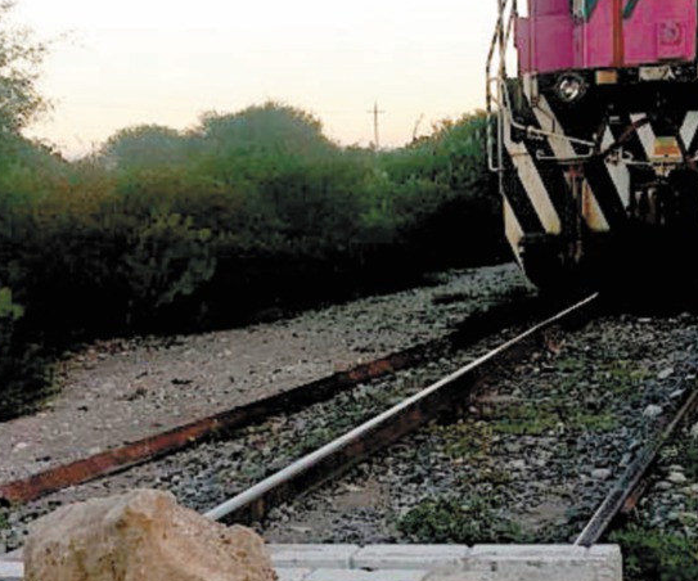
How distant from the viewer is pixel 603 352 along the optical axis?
890 centimetres

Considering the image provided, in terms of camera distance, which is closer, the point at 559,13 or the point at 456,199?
the point at 559,13

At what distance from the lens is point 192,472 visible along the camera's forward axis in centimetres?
637

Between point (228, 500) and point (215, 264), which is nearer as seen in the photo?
point (228, 500)

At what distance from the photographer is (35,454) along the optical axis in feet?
23.7

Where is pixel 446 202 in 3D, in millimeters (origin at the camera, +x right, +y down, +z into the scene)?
(1234, -1104, 16318)

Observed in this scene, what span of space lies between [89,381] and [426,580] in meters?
6.11

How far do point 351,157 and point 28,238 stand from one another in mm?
5111

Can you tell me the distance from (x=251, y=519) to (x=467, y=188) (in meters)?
11.6

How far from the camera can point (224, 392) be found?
8.62 m

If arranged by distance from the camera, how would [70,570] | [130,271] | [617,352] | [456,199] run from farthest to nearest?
[456,199]
[130,271]
[617,352]
[70,570]

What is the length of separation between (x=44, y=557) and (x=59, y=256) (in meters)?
7.94

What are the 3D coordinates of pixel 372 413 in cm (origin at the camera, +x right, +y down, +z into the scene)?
(13, 69, 726)

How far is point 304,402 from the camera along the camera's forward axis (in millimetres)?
7773

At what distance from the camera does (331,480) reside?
5.93 meters

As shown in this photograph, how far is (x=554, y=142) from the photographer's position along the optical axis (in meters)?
9.77

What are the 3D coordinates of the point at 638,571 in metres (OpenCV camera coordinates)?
(1.00, 0.98, 4.36)

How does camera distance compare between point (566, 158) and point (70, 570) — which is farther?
point (566, 158)

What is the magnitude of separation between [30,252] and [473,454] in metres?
6.01

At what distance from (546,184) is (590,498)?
5.08 meters

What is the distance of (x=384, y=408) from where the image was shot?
737cm

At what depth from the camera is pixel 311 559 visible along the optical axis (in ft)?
13.7

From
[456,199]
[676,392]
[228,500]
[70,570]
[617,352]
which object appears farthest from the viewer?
[456,199]
